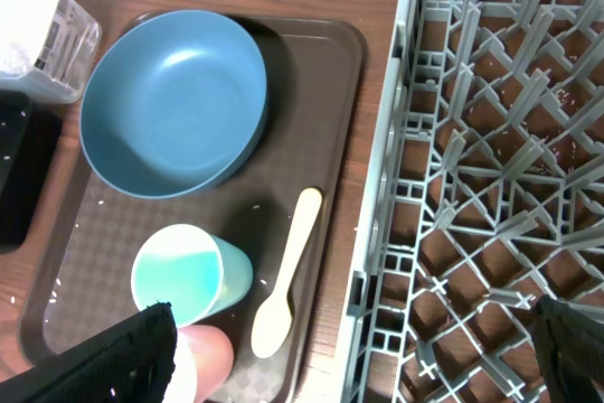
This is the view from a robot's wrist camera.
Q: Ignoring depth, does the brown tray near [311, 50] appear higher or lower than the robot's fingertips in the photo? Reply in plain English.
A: The brown tray near [311, 50] is higher in the photo.
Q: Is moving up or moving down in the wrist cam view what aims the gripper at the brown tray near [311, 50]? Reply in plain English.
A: As shown by the wrist cam, the gripper reaches the brown tray near [311, 50] in aim by moving up.
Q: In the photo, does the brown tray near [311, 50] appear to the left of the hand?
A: Yes.
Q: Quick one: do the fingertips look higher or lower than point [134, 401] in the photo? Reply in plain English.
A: The fingertips are higher in the photo.
